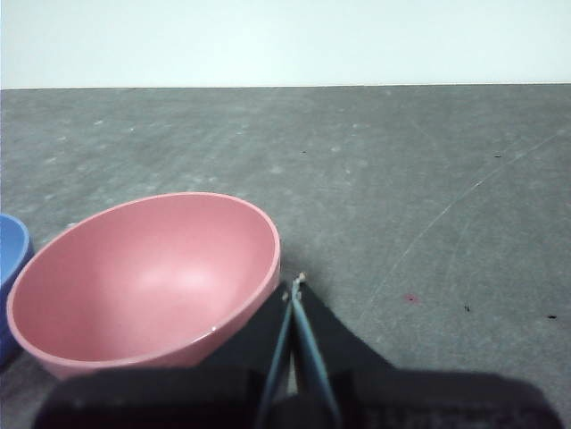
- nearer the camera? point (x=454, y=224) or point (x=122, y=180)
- Point (x=454, y=224)
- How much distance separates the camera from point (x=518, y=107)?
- 0.587 m
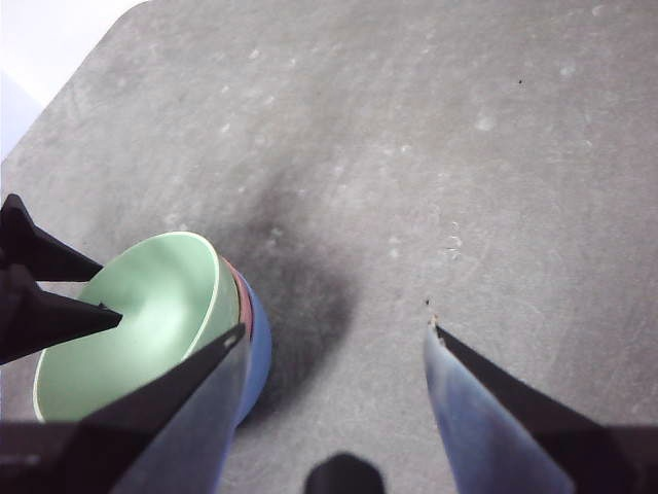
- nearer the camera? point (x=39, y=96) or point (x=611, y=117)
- Point (x=611, y=117)
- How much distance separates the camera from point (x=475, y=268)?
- 0.360 m
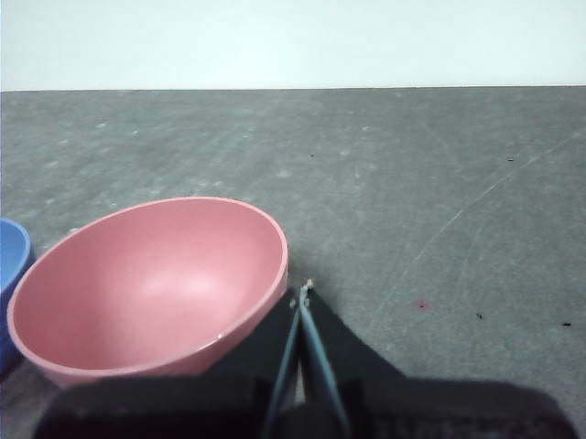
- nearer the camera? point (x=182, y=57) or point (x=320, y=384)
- Point (x=320, y=384)
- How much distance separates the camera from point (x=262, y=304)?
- 0.201 m
